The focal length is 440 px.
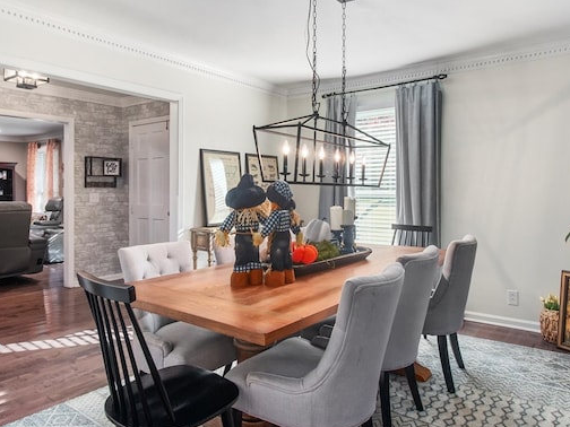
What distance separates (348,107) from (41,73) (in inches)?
121

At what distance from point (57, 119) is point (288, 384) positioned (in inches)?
203

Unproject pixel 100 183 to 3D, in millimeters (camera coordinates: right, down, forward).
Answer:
(-2504, -408, 5966)

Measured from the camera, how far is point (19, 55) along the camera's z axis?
3038 millimetres

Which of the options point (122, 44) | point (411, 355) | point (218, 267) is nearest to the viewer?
point (411, 355)

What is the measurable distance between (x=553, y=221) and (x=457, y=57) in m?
1.73

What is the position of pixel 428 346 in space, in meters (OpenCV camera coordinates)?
(1.14, 1.06, 3.53)

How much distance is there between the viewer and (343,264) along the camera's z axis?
2.76 meters

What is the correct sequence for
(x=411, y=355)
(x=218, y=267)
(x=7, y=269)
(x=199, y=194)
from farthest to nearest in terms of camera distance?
(x=7, y=269) > (x=199, y=194) > (x=218, y=267) > (x=411, y=355)

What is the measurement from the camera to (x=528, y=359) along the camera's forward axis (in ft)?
10.7

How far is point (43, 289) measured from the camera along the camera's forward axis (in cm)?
547

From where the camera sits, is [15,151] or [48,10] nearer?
[48,10]

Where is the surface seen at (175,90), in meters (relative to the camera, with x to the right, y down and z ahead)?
(-1.05, -1.18, 4.21)

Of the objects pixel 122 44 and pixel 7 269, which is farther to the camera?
pixel 7 269

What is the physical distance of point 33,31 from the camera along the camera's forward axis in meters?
3.12

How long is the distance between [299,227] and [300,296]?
0.48m

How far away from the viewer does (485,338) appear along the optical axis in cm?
374

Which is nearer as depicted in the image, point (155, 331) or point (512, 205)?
point (155, 331)

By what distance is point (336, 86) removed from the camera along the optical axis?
5114 millimetres

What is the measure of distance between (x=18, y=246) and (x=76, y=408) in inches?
157

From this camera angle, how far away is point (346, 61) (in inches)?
169

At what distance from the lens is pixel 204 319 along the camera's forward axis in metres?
1.63

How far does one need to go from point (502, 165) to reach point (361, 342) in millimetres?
3154
